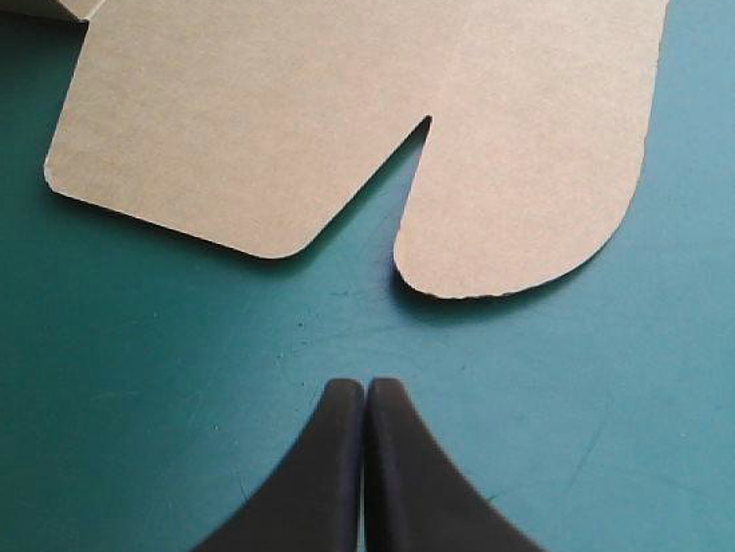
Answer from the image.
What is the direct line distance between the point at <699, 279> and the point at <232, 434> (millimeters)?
201 mm

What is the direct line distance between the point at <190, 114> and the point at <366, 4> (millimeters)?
115 mm

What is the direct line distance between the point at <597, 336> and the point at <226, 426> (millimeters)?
149 mm

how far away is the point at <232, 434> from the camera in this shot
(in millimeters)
242 mm

